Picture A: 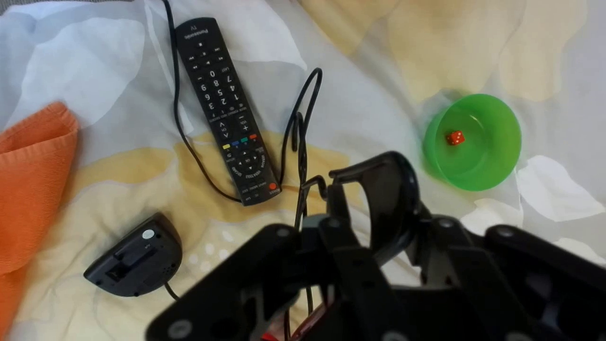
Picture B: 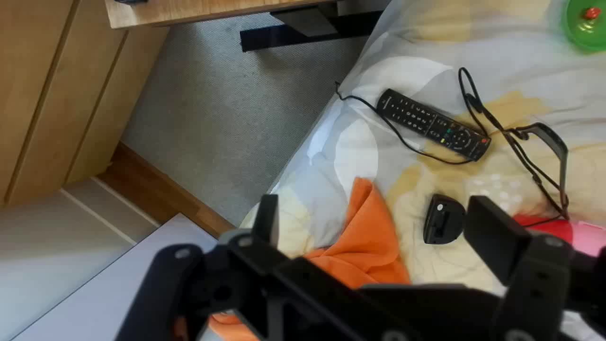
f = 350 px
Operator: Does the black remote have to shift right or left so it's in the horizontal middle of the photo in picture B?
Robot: left
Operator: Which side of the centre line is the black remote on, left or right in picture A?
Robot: left
